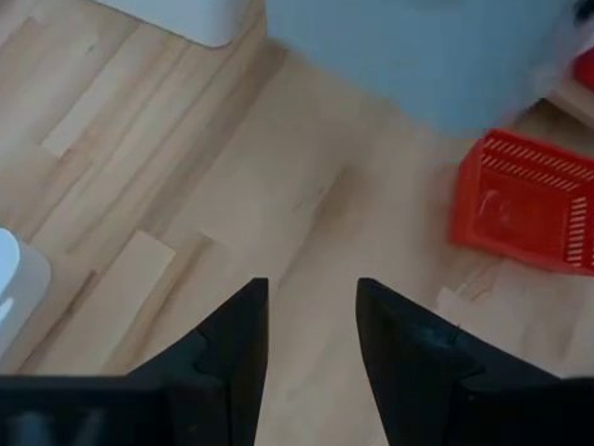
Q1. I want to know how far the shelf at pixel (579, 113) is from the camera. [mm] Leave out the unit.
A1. 430

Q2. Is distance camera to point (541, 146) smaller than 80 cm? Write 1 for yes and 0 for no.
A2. 1

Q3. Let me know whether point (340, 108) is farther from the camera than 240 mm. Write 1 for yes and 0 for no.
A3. 1

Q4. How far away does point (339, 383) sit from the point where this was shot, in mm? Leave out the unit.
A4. 364

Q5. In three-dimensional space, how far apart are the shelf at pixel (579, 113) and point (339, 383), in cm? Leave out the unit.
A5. 36

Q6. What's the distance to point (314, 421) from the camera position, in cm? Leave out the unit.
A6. 35

